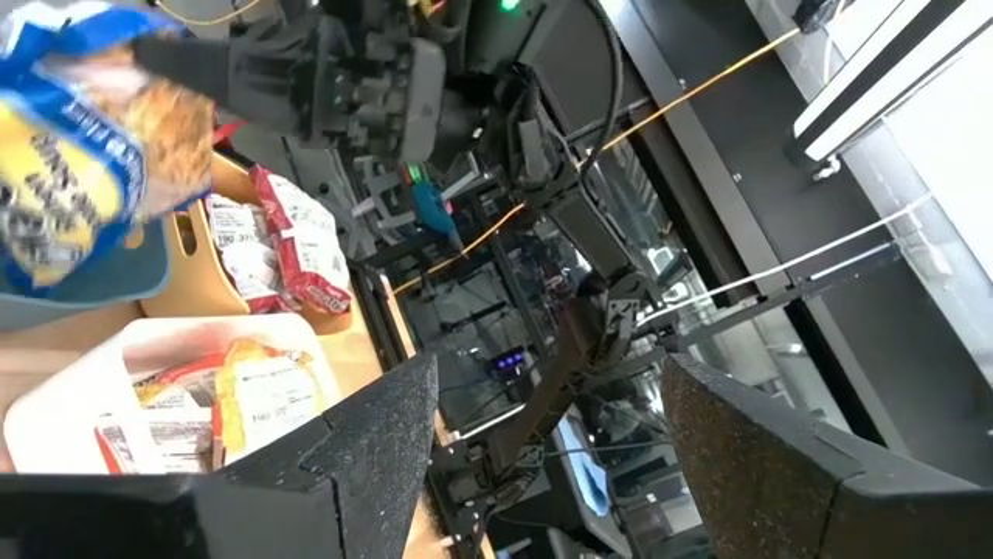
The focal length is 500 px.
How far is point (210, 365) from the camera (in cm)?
33.5
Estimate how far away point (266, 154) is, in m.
2.506
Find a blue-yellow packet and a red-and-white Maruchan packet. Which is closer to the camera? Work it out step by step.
Blue-yellow packet: at (104, 126), depth ~ 21.5 cm
Red-and-white Maruchan packet: at (298, 218), depth ~ 43.2 cm
Compare the depths: 21.5 < 43.2
Closer: blue-yellow packet
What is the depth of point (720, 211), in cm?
302.6
